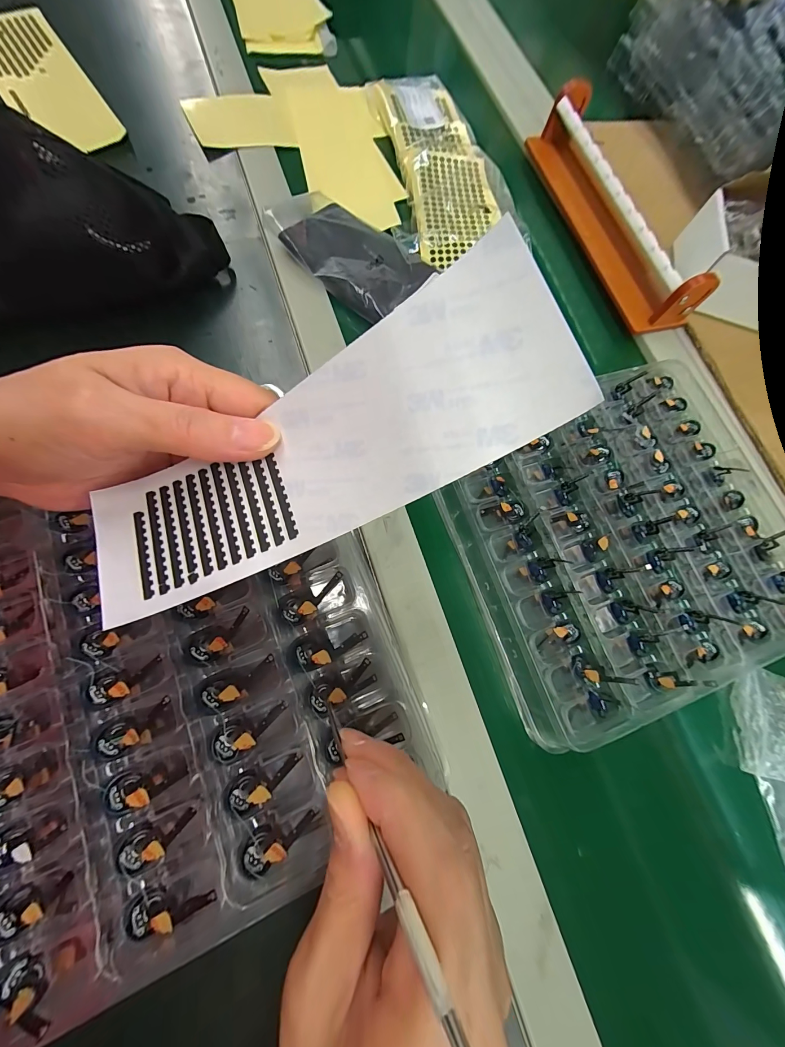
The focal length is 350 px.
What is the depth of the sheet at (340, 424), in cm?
12.9
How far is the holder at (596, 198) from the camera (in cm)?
38.3
